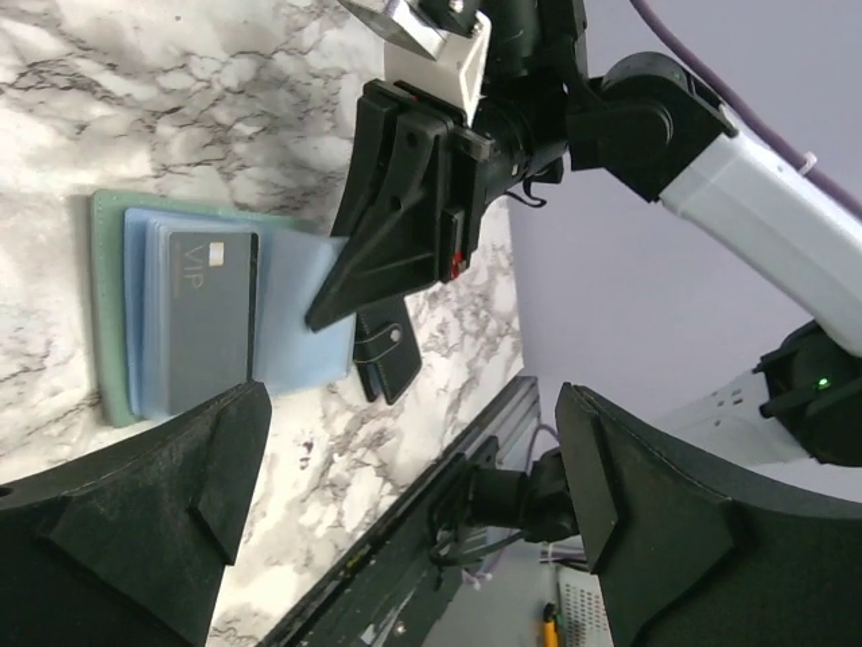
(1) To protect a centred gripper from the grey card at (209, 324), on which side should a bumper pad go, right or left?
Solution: left
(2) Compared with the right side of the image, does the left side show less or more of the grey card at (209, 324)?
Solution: more
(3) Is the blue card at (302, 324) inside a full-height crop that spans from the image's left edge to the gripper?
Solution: yes
